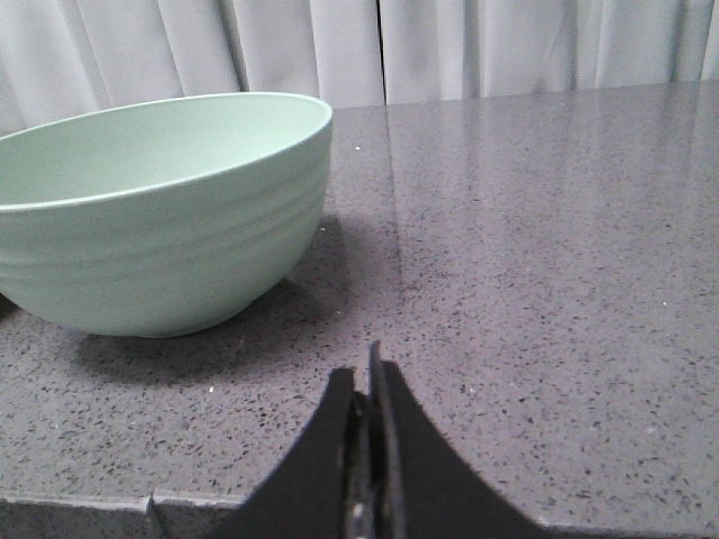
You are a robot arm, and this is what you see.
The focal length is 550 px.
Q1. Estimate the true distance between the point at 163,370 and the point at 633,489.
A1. ~8.0 inches

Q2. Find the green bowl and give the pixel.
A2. 158,225

